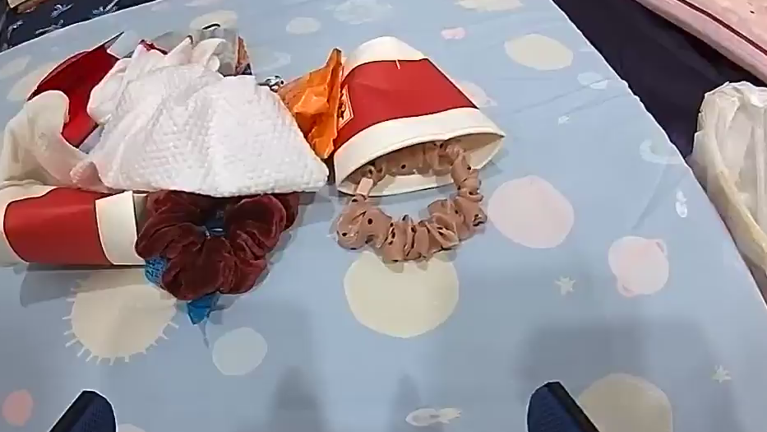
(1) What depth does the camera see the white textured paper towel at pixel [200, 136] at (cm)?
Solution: 23.5 cm
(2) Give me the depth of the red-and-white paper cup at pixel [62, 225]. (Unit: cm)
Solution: 21.7 cm
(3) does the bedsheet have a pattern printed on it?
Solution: yes, it does
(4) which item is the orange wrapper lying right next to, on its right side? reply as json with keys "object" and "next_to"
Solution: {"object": "orange wrapper", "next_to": "red-and-white paper cup"}
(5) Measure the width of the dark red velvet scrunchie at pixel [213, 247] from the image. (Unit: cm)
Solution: 6.6 cm
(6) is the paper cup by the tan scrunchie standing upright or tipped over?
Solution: tipped over
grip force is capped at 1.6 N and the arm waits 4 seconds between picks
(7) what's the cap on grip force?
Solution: 1.6 N
